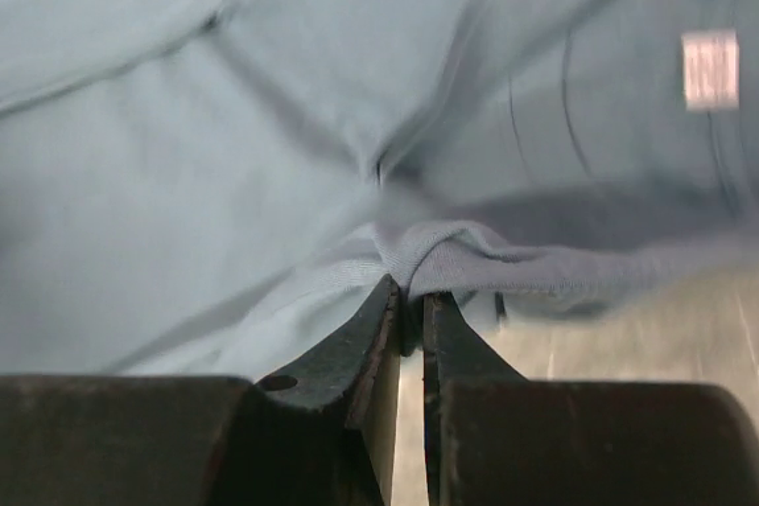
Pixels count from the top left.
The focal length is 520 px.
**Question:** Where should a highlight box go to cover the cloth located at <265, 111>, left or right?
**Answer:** left

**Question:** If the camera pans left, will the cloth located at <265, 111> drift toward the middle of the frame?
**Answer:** yes

